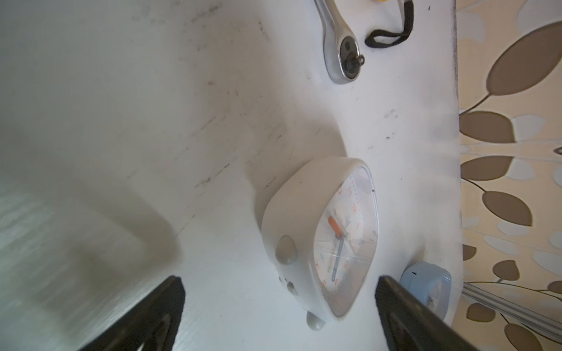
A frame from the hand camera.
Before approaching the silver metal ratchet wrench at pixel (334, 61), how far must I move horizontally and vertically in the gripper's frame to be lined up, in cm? right by 4.0 centimeters / up by 9.3 centimeters
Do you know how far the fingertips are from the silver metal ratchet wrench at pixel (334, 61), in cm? ~14.6 centimeters
